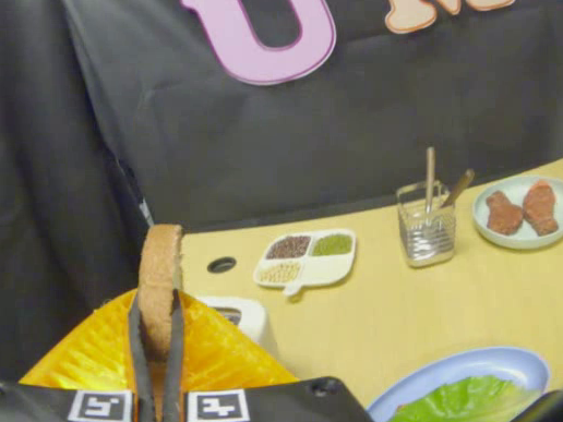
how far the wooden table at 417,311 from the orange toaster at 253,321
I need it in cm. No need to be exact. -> 28
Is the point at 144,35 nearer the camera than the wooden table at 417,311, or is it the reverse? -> wooden table at 417,311
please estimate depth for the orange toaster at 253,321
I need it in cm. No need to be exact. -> 26
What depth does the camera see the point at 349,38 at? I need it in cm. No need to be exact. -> 69
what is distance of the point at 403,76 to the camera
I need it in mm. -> 713
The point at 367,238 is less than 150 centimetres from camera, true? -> Yes.
